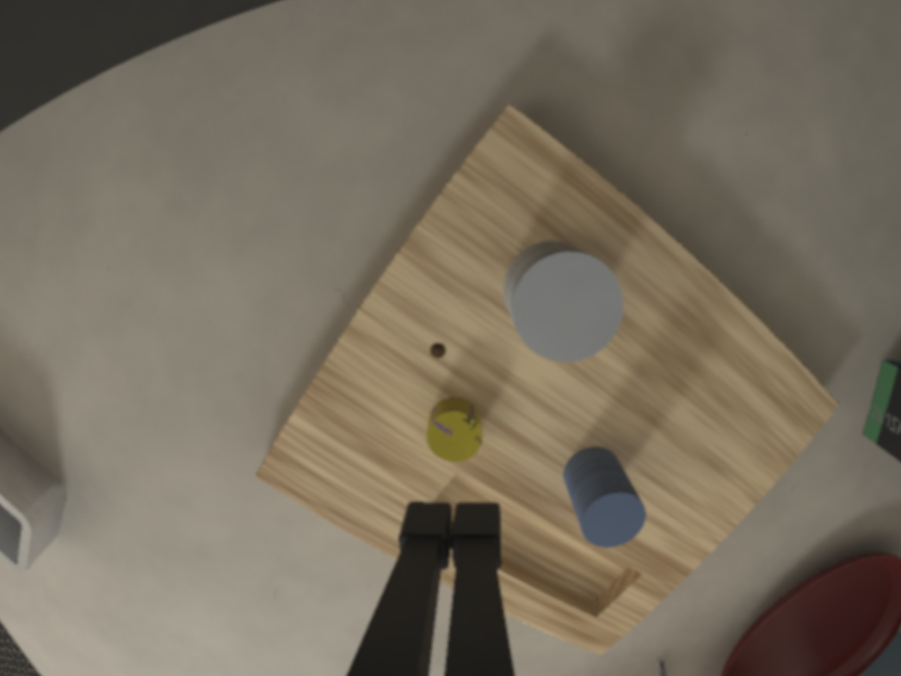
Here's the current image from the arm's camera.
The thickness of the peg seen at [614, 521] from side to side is 23 millimetres.
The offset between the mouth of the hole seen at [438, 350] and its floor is 10 millimetres.
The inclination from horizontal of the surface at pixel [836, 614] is 0 degrees.
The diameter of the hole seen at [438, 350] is 6 millimetres.
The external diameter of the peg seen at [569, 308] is 32 millimetres.
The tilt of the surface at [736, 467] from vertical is 90 degrees.
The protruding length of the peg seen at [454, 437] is 13 millimetres.
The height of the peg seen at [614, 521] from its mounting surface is 33 millimetres.
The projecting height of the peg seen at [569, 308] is 31 millimetres.
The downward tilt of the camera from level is 74 degrees.
